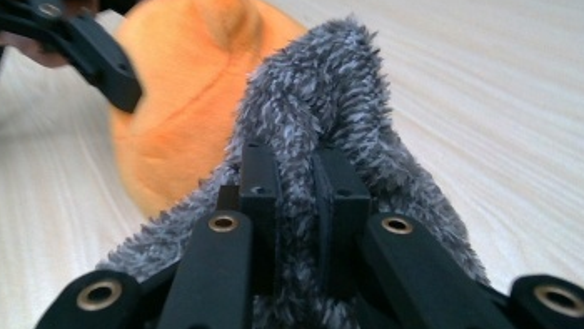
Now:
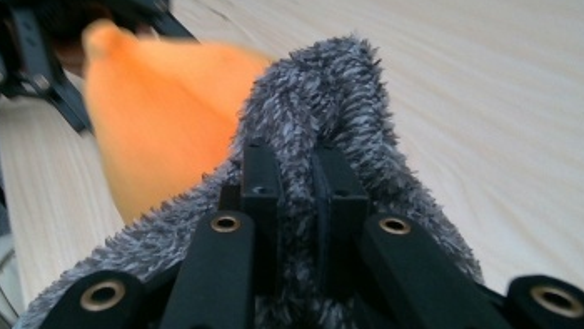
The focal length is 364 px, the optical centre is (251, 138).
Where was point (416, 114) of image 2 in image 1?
[455, 153]
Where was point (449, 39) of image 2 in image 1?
[483, 63]
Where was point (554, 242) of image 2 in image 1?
out of view
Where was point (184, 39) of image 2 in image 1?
moved
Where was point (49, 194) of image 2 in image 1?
[30, 242]
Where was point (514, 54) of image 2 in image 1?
[561, 82]
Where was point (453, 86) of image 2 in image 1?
[494, 119]
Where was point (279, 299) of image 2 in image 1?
on the gripper
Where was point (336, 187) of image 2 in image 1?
on the gripper
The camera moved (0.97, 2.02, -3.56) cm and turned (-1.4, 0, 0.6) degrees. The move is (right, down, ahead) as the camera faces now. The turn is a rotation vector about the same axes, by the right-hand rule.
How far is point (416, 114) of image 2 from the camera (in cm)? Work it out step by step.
Match in image 1: (455, 153)
Lens distortion: small
Corrected for the turn = (455, 153) rotated by (1.4, 0, -0.6) degrees = (455, 142)
Disparity in x = 455 - 416 = 39 px
Pixels from centre = 455 - 251 = 204 px
Depth = (focal length * move right - pixels from centre * move ahead) / disparity = (364 * 0.97 - 204 * (-3.56)) / 39 = (353.08 - (-726.24)) / 39 = 1079.32 / 39 = 27.7 cm
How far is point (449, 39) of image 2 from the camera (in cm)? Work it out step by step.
Match in image 1: (483, 63)
Lens distortion: small
Corrected for the turn = (483, 63) rotated by (1.4, 0, -0.6) degrees = (483, 51)
Disparity in x = 483 - 449 = 34 px
Pixels from centre = 483 - 251 = 232 px
Depth = (focal length * move right - pixels from centre * move ahead) / disparity = (364 * 0.97 - 232 * (-3.56)) / 34 = (353.08 - (-825.92)) / 34 = 1179 / 34 = 34.7 cm
